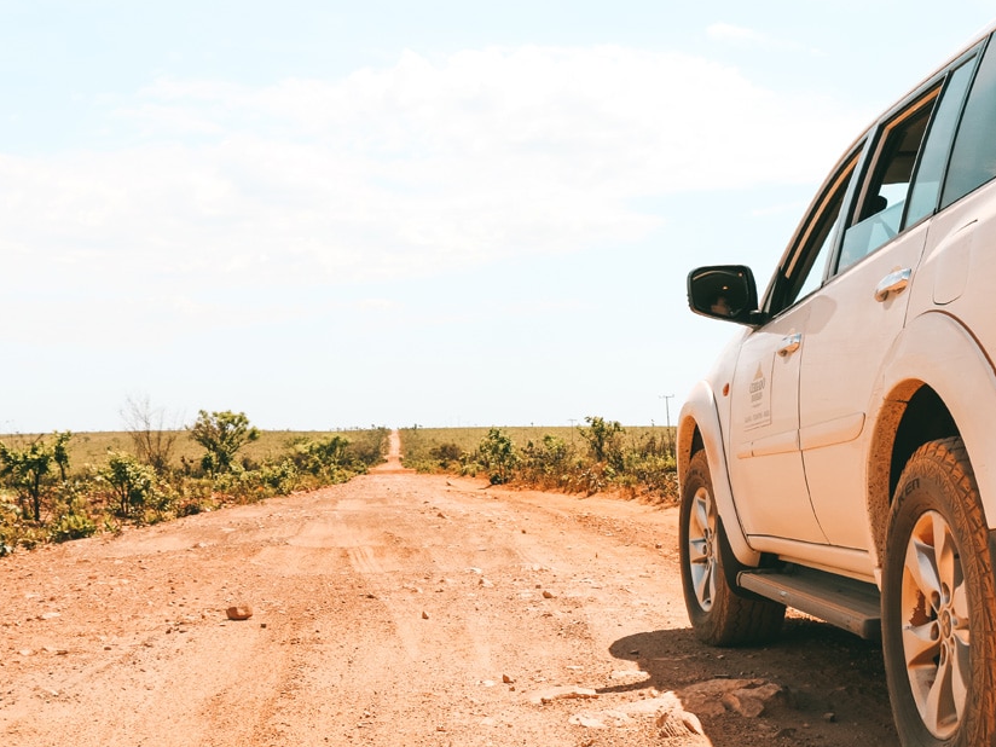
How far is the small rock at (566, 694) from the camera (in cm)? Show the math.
Endpoints: (528, 697), (595, 690)
Real size: about 27.2 cm
Size in pixels = sqrt((595 - 528)^2 + (697 - 690)^2) = 67 px
Focal length: about 1110 px
Depth = focal length * real size / size in pixels = 1110 * 27.2 / 67 = 450.6 cm
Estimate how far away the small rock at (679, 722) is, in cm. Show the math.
Endpoints: (655, 724), (700, 720)
Real size: about 15.5 cm
Size in pixels = sqrt((700 - 655)^2 + (724 - 720)^2) = 45 px
Depth = focal length * real size / size in pixels = 1110 * 15.5 / 45 = 382.3 cm
